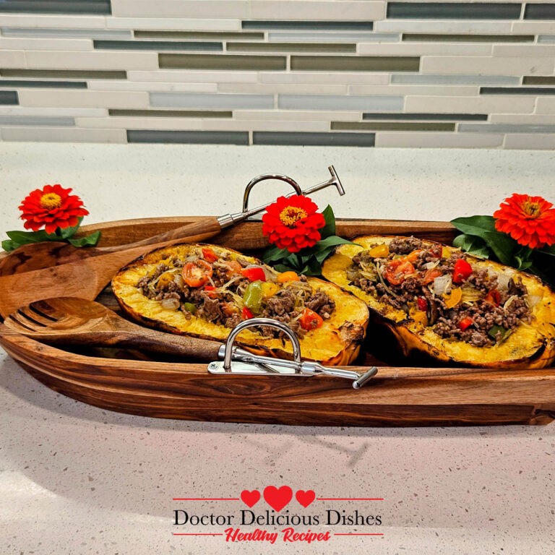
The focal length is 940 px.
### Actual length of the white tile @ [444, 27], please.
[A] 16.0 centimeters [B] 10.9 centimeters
A

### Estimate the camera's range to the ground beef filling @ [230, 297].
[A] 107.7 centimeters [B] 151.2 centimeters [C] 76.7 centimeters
C

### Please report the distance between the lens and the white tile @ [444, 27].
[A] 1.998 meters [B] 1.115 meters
B

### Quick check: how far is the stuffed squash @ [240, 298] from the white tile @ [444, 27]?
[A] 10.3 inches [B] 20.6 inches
B

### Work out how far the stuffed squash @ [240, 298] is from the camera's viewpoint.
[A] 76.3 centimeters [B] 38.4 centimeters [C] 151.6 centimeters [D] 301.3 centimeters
A

